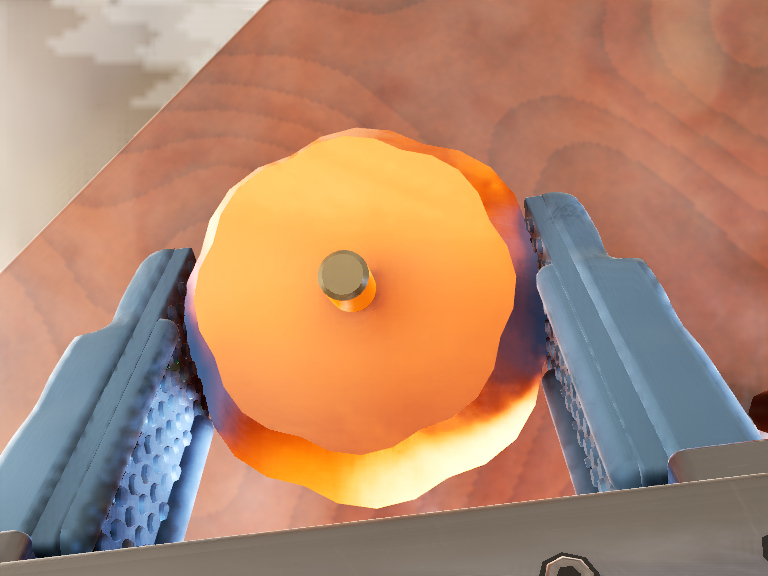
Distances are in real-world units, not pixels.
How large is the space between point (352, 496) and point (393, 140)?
6.6 cm

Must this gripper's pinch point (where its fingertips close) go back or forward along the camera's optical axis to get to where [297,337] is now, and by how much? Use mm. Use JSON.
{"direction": "back", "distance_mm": 31}

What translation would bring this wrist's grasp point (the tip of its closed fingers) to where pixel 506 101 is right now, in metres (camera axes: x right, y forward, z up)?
(0.041, 0.068, 0.055)

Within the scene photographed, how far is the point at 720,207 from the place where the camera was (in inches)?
8.26

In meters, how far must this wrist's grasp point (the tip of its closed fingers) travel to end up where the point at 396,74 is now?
0.098

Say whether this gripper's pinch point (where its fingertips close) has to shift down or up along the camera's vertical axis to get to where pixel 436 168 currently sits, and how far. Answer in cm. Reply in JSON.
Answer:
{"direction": "up", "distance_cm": 1.9}

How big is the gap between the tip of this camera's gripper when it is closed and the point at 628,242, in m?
0.094

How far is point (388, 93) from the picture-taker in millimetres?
226

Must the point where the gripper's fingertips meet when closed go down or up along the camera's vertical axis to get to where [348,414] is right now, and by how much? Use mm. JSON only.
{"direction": "down", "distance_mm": 22}

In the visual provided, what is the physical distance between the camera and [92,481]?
93 millimetres

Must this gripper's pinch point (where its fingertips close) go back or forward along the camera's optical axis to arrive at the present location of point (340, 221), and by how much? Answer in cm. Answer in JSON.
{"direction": "back", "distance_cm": 2.8}

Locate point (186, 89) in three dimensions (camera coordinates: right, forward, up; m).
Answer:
(-0.063, 0.232, 0.063)

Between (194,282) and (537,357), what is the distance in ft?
0.210

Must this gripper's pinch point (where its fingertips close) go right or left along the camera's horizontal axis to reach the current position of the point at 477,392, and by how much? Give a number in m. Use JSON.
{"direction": "right", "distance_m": 0.019}

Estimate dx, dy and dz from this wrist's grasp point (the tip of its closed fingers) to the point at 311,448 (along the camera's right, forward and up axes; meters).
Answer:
(-0.008, -0.032, -0.028)

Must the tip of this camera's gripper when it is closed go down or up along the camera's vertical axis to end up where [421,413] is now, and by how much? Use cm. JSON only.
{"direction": "down", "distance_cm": 2.2}

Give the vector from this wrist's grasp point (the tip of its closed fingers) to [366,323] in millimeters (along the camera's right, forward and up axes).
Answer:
(1, -32, -8)

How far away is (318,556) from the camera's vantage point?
2.53 inches

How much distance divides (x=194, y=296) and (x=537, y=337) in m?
0.062

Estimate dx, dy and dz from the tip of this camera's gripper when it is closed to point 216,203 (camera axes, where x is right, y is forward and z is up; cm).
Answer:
(-4.8, 7.0, 2.4)
